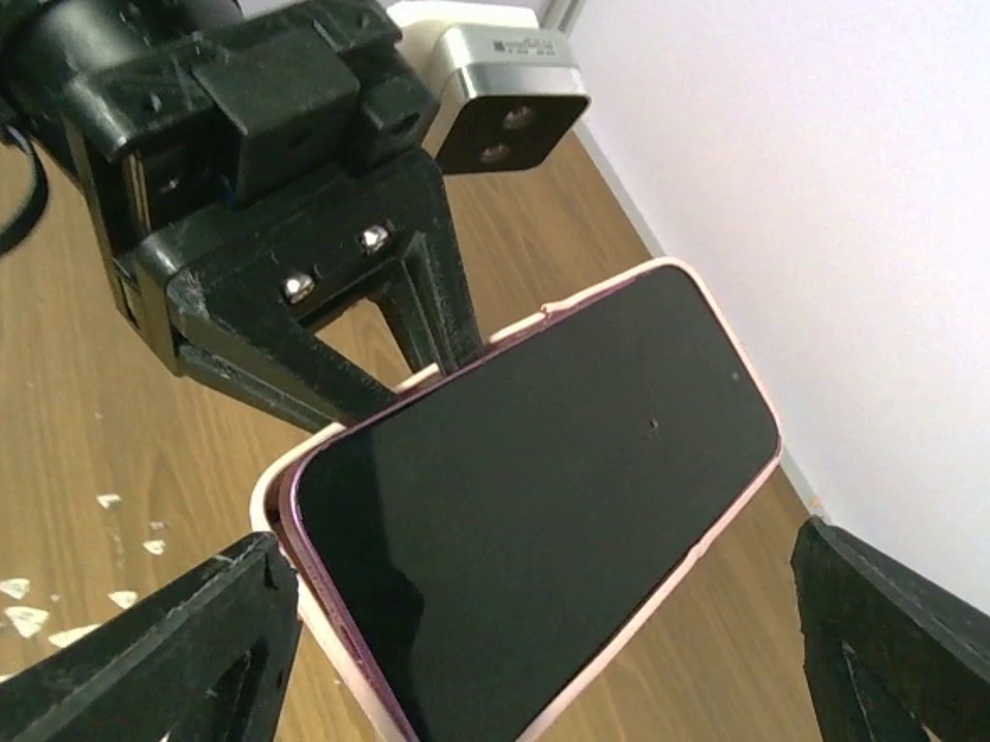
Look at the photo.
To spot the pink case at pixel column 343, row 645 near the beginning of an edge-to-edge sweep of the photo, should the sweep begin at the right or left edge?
left
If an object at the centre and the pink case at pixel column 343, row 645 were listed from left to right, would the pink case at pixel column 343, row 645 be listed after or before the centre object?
before
